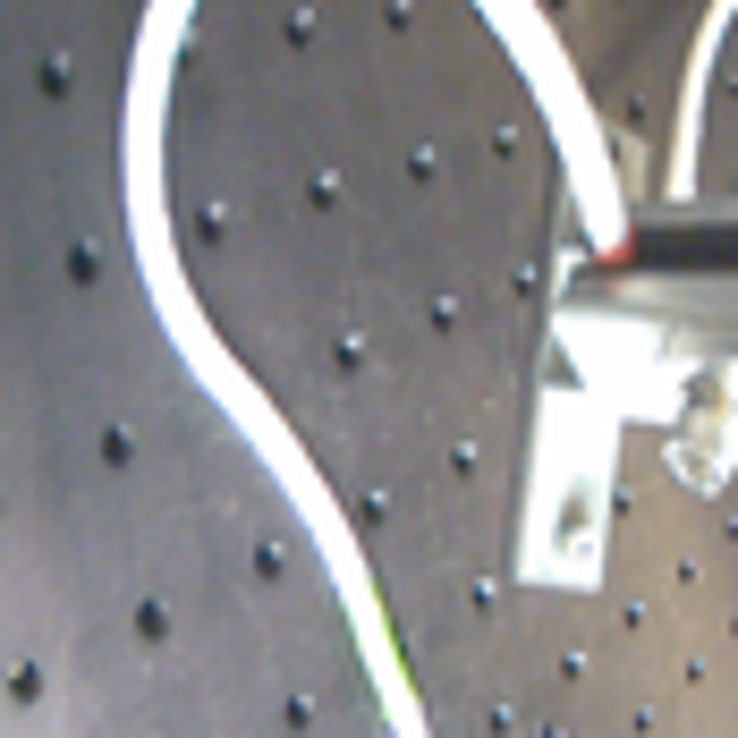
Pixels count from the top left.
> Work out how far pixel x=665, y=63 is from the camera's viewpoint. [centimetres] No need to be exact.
Roughly 24 centimetres.
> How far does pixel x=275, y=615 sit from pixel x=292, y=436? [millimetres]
Roughly 27 millimetres.
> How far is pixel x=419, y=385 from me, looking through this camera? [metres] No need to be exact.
Roughly 0.19 metres.
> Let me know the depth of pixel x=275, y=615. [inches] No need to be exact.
Roughly 7 inches.
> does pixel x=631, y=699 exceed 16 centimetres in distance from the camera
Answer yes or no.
Yes.
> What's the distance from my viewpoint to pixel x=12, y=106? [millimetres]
Roughly 143 millimetres.
